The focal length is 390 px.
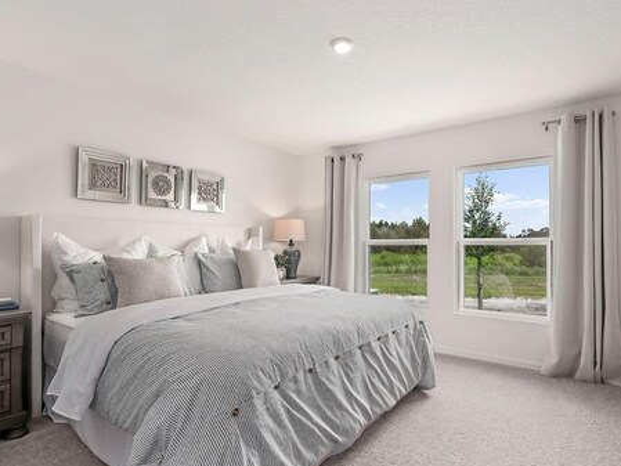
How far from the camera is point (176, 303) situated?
93.1 inches

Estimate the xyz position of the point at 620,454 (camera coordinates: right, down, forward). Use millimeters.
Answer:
(1667, 1187, 1996)

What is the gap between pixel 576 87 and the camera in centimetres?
288

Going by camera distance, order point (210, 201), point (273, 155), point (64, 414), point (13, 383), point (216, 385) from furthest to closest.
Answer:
point (273, 155), point (210, 201), point (13, 383), point (64, 414), point (216, 385)

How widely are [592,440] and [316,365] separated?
1707mm

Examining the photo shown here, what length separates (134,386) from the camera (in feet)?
5.63

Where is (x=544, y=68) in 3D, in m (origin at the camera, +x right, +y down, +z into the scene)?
(1.62, -1.14, 2.57)

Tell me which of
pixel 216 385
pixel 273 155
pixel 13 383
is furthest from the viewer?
pixel 273 155

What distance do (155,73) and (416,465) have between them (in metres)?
3.00

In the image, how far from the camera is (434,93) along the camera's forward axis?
9.97ft

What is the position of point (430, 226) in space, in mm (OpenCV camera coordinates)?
(1306, -76, 4094)

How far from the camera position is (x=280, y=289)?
10.2 ft

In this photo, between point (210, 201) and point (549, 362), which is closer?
point (549, 362)

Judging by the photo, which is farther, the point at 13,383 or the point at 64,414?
the point at 13,383

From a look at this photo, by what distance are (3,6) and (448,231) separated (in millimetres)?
3753

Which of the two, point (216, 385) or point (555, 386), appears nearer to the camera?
point (216, 385)

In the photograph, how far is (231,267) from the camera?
11.6ft

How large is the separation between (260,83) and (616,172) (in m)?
2.94

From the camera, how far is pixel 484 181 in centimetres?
385

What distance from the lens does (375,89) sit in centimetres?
300

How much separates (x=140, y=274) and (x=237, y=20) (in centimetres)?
170

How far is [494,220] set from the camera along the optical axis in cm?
379

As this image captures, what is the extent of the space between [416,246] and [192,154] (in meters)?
2.57
